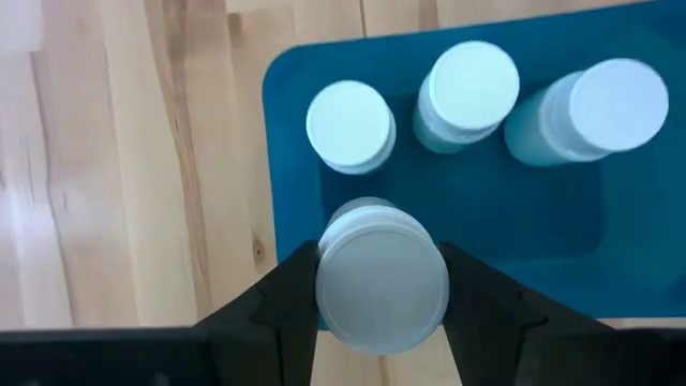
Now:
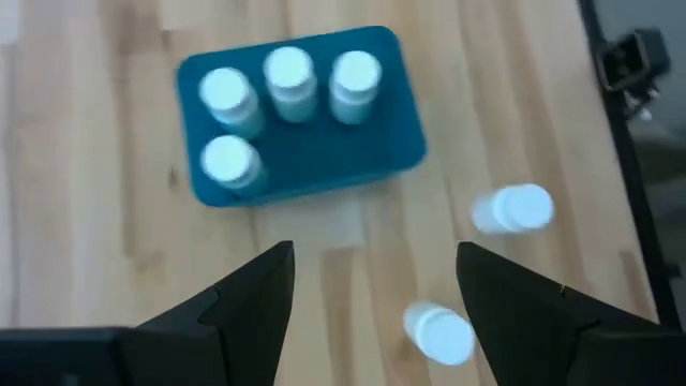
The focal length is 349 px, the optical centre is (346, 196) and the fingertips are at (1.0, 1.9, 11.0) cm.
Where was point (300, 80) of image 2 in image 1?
[495, 121]
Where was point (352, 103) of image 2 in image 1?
[570, 156]
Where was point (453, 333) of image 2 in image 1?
out of view
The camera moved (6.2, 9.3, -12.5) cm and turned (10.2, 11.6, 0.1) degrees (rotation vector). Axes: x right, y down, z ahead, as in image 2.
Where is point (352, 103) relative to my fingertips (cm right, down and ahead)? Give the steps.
Same point in image 1: (570, 156)
Lens distortion: small
Without the rotation = (570, 156) rotated by (-10.2, -11.6, -0.1) degrees = (480, 219)
Disparity in x = 480 − 352 = 128 px
Pixels from centre = 480 − 346 = 134 px
Depth = (focal length × move right − pixels from centre × move ahead) / disparity = (349 × 6.2 − 134 × (-12.5)) / 128 = (2163.8 − (-1675)) / 128 = 3838.8 / 128 = 30.0 cm
Right of the camera = (x − centre x) × depth / focal length = (352 − 346) × 30.0 / 349 = 0.5 cm
Down from the camera = (y − centre y) × depth / focal length = (103 − 196) × 30.0 / 349 = -8.0 cm
Offset = (right, down, depth) − fingertips = (0.5, -8.0, 30.0) − (1.0, 1.9, 11.0) = (-0.5, -9.9, 19.0) cm
Would the fingertips close on that exact spot? no
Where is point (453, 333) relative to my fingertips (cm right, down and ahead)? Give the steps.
Same point in image 1: out of view, so can't triangulate
Depth by eye ≈ 27.9 cm
Right of the camera = (x − centre x) × depth / focal length = (453 − 346) × 27.9 / 349 = 8.6 cm
Down from the camera = (y − centre y) × depth / focal length = (333 − 196) × 27.9 / 349 = 11.0 cm
Offset = (right, down, depth) − fingertips = (8.6, 11.0, 27.9) − (1.0, 1.9, 11.0) = (7.6, 9.1, 16.9) cm
Would the fingertips close on that exact spot? no
